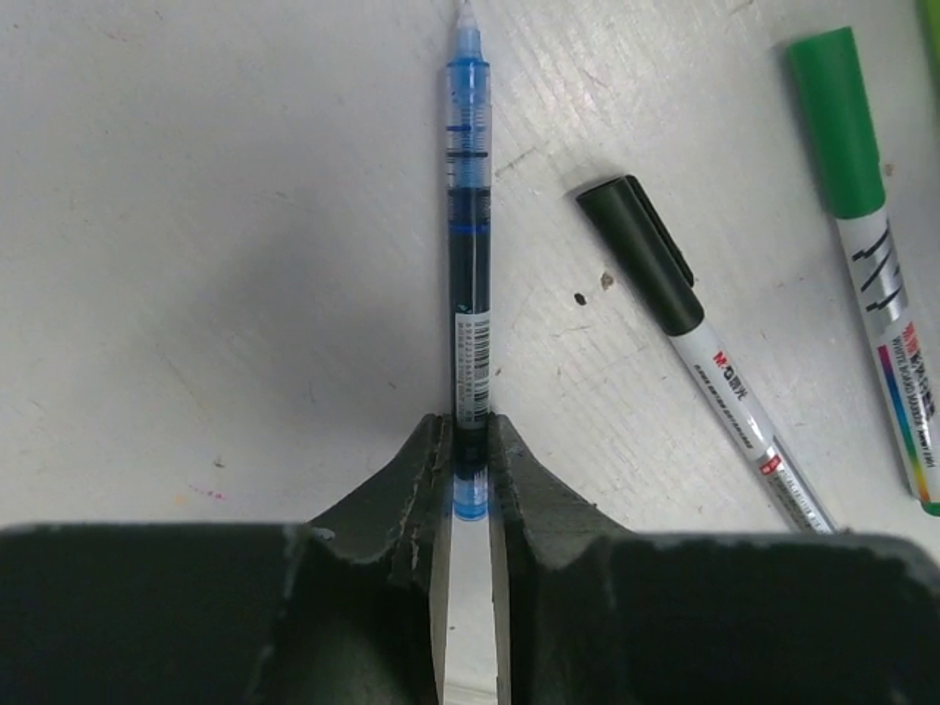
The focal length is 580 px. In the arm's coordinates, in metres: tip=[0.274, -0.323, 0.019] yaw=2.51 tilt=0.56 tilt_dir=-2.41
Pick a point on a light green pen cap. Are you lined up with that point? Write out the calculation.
Light green pen cap: at (824, 59)
Spot straight below the gripper: (471, 428)
Offset right in the picture ≈ 0.073 m
Offset up in the picture ≈ 0.085 m
Picture right, in the arm's axes = (cos(yaw), sin(yaw)) = (cos(2.51), sin(2.51)) = (-0.807, 0.590)
Picture up, in the arm's axes = (-sin(yaw), cos(yaw)) = (-0.590, -0.807)
Move = offset right × picture right + offset up × picture up = 0.073 × (-0.807, 0.590) + 0.085 × (-0.590, -0.807) = (-0.109, -0.026) m
New position = tip + move = (0.274, -0.323) + (-0.109, -0.026) = (0.165, -0.349) m
Distance to move = √((-0.109)² + (-0.026)²) = 0.112 m
Lined up (within 0.02 m)? 0.112 ≥ 0.02, so no
